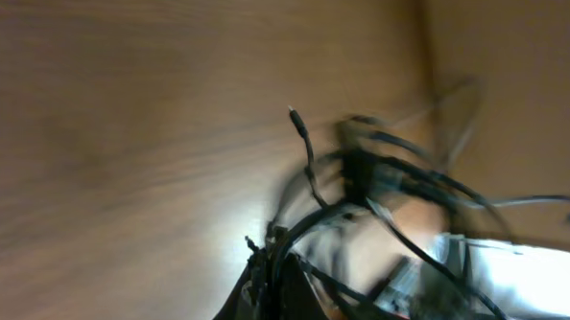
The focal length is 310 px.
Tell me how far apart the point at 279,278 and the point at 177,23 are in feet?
1.062

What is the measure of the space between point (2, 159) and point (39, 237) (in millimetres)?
64

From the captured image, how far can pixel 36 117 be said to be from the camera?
9.36 inches

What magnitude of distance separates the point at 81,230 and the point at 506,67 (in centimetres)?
97.5

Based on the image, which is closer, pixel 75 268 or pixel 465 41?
pixel 75 268

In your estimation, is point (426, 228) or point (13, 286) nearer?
point (13, 286)

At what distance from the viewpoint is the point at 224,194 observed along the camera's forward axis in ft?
1.170

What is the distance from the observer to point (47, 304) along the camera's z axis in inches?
9.37

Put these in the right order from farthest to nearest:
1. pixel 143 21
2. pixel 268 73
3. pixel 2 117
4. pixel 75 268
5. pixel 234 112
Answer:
pixel 268 73, pixel 234 112, pixel 143 21, pixel 75 268, pixel 2 117

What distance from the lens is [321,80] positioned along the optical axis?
49.6cm

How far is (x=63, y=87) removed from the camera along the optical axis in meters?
0.251

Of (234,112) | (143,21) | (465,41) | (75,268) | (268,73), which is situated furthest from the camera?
(465,41)

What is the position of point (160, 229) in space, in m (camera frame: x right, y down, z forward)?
(-0.122, 0.068, 0.303)

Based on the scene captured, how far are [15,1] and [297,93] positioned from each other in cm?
31.6

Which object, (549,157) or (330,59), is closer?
(330,59)

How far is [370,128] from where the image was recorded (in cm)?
59.8

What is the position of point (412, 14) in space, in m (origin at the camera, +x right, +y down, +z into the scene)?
(0.314, -0.360, 0.769)

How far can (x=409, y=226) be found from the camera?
70.5cm

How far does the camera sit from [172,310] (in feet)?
1.011

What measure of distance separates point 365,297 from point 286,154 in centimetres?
31.7

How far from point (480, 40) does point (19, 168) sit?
0.995 meters

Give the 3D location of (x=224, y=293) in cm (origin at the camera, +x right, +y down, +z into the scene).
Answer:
(-6.9, 15.2, 35.1)

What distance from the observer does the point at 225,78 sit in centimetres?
36.6
